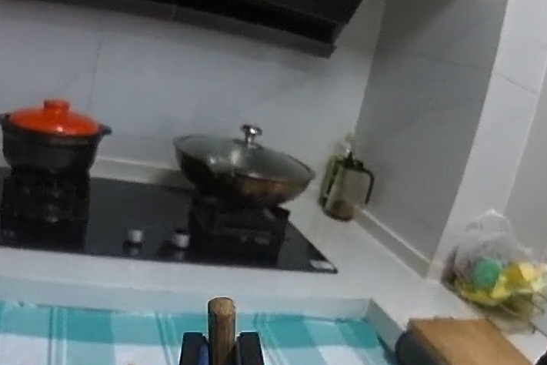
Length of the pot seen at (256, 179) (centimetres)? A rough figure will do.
I'd say 30 cm.
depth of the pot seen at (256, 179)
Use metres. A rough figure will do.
I'd say 0.93 m.
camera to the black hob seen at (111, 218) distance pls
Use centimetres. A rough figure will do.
Looks like 96 cm.
